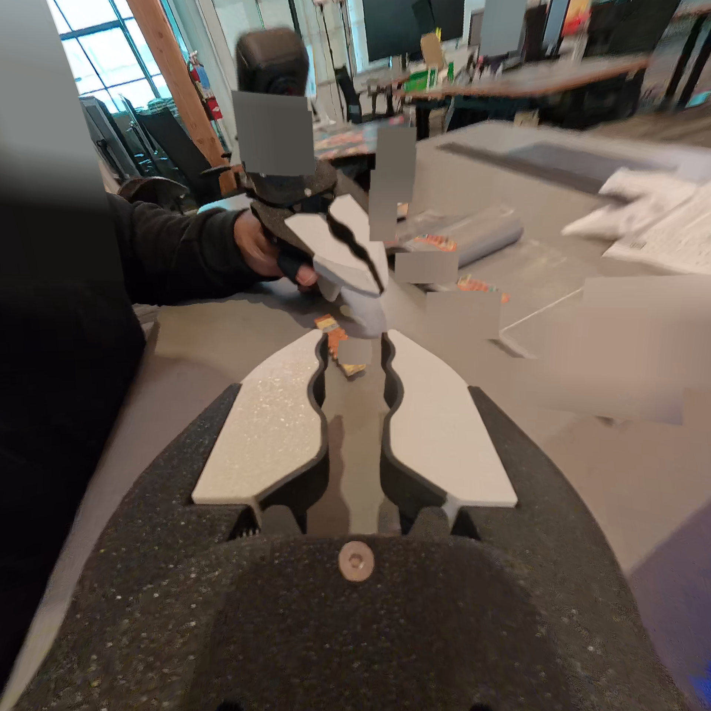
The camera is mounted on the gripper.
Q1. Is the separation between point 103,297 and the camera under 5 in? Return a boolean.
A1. False

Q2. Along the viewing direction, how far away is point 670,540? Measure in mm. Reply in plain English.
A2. In this image, the depth of point 670,540 is roughly 135 mm.

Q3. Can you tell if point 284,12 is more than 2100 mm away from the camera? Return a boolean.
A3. True

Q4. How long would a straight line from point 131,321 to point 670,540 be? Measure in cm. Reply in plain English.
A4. The distance of point 131,321 from point 670,540 is about 42.3 cm.

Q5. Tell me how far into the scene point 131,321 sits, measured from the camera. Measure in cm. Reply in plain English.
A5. Along the camera's viewing axis, point 131,321 is 30.3 cm out.

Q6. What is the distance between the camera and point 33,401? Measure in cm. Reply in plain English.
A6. The distance between the lens and point 33,401 is 19.3 cm.

